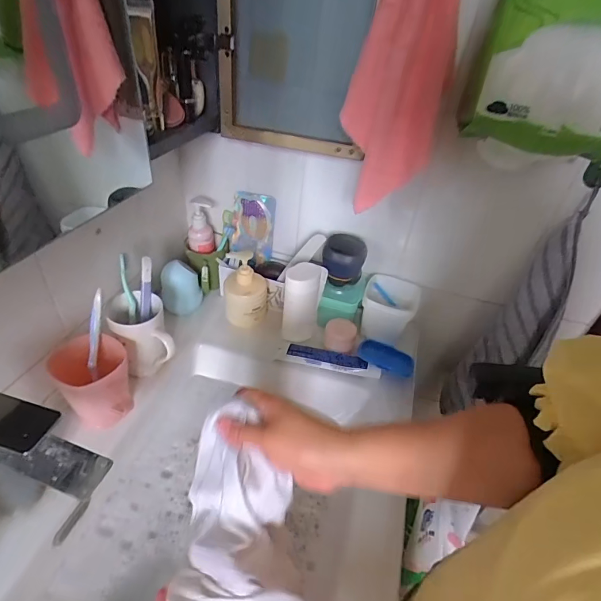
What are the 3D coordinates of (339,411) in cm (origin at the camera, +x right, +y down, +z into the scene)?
(6.5, 18.6, 64.2)

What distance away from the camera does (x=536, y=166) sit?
51.8cm

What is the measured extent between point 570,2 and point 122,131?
27.36 inches

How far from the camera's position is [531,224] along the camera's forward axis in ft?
1.988

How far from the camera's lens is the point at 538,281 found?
0.629 meters

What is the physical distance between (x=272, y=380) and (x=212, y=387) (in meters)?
0.105

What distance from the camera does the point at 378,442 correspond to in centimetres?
32.0

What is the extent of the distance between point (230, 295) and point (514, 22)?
52.0 centimetres

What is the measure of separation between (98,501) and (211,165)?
0.547 metres

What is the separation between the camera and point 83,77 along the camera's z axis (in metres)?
0.606

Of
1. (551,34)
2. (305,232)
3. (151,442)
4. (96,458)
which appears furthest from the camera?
(305,232)

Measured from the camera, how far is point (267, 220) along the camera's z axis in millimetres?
725

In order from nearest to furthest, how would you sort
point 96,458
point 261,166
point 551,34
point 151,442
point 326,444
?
point 326,444 → point 96,458 → point 551,34 → point 151,442 → point 261,166

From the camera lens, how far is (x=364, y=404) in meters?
0.633

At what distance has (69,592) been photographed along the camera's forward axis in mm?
434

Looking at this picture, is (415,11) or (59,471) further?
(415,11)

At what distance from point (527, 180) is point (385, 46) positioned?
269 millimetres

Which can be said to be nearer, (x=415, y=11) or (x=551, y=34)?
(x=551, y=34)

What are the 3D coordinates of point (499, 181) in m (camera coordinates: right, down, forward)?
(0.279, -0.167, 0.536)

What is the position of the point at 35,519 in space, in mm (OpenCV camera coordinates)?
(-319, 264, 460)

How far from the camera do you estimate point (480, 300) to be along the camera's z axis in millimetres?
714

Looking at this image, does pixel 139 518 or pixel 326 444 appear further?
pixel 139 518

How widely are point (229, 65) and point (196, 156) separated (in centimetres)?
17.1
